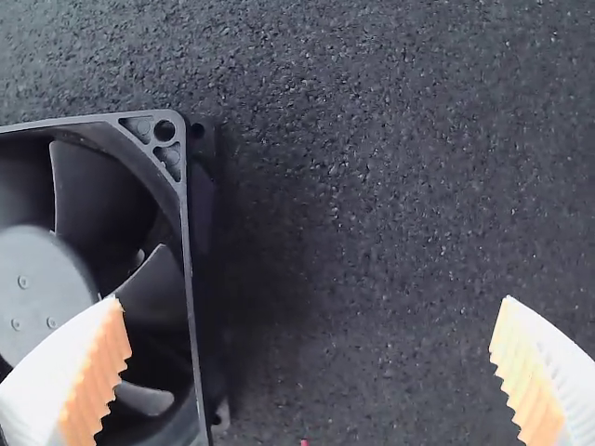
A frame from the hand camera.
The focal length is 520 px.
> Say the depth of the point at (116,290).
The point at (116,290) sits about 11.1 centimeters away.
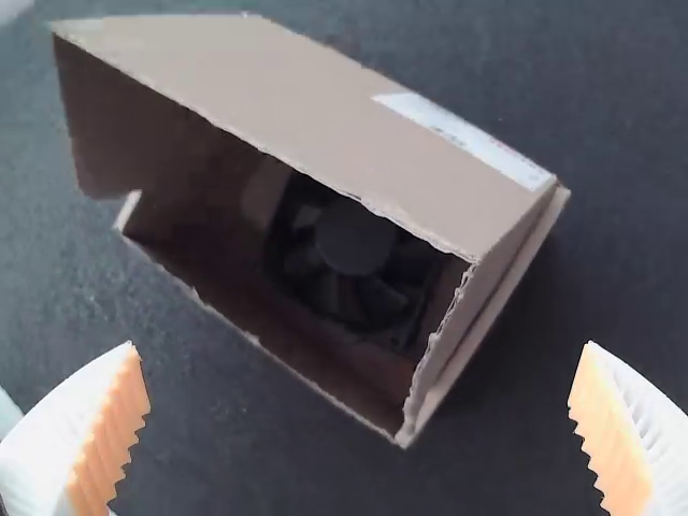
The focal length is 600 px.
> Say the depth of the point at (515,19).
The point at (515,19) sits about 33.1 centimeters away.
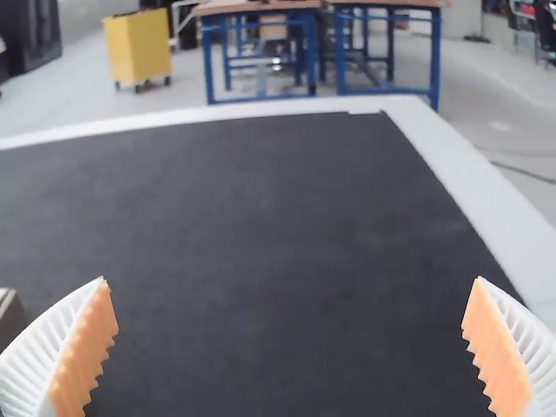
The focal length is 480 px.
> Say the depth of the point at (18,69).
The point at (18,69) sits about 619.0 centimeters away.
